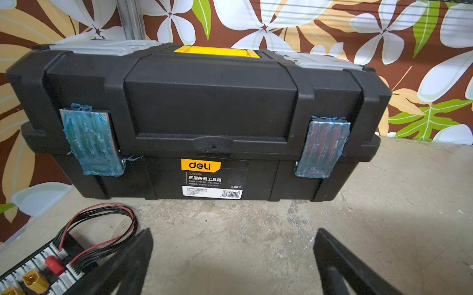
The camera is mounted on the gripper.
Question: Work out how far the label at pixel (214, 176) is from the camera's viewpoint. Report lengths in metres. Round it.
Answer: Maybe 0.22 m.

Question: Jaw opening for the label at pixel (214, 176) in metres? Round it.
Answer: 0.08 m wide.

